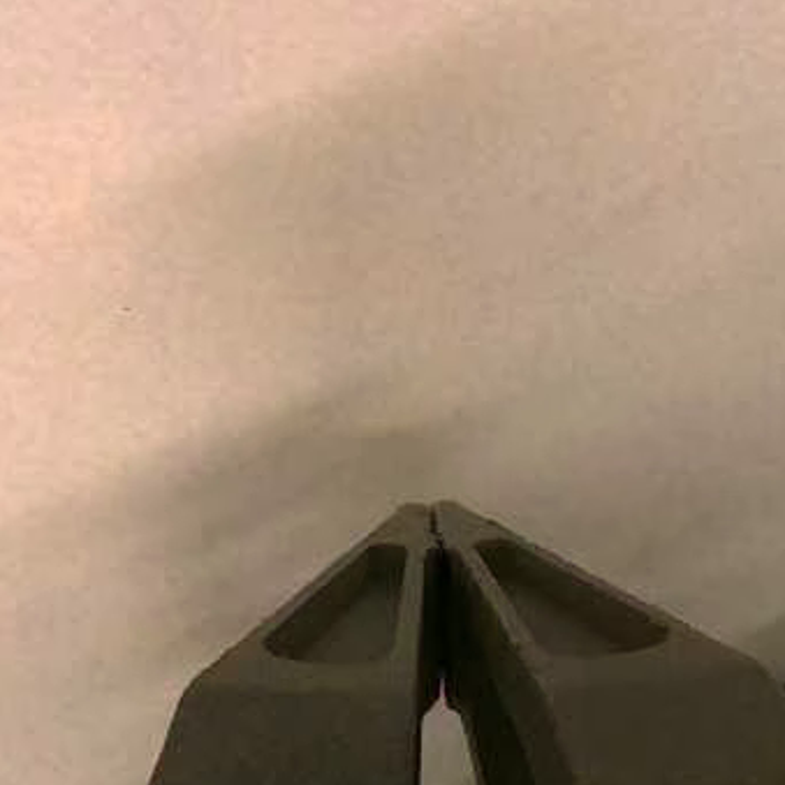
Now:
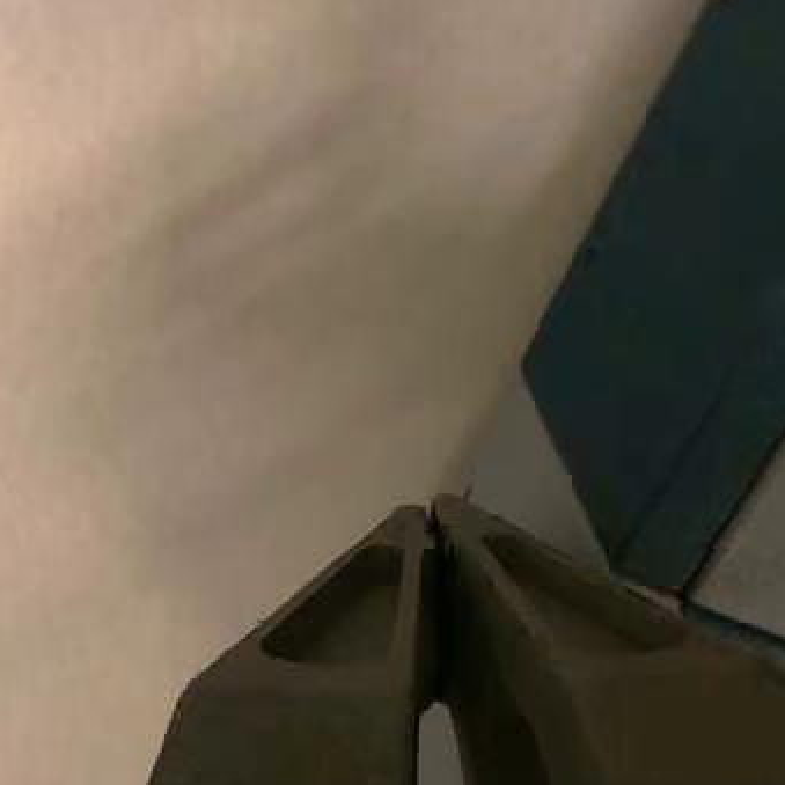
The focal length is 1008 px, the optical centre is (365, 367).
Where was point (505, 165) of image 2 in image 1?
hidden
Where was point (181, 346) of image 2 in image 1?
hidden
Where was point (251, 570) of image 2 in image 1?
out of view
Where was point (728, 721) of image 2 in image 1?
on the gripper
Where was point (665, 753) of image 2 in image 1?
on the gripper
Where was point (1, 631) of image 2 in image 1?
out of view
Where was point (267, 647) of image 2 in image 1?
on the gripper
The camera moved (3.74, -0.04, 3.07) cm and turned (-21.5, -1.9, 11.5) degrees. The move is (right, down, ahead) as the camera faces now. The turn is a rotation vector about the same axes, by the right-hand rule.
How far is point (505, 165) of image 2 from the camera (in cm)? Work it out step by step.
In image 1: hidden, so can't triangulate
Depth by eye ≈ 19.5 cm
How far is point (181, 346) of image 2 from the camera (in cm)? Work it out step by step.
In image 1: hidden, so can't triangulate
Depth by eye ≈ 20.7 cm
